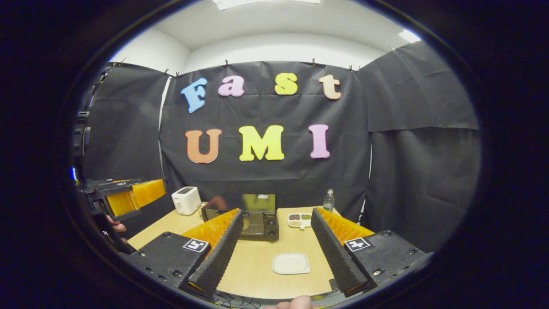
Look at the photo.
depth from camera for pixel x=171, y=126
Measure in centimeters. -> 86.9 cm
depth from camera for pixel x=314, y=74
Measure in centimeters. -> 106.2 cm
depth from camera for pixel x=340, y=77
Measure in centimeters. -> 105.0 cm
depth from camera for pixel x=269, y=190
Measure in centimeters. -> 107.0 cm
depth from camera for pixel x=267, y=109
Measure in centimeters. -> 107.7 cm
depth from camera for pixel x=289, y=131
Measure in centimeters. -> 108.9 cm
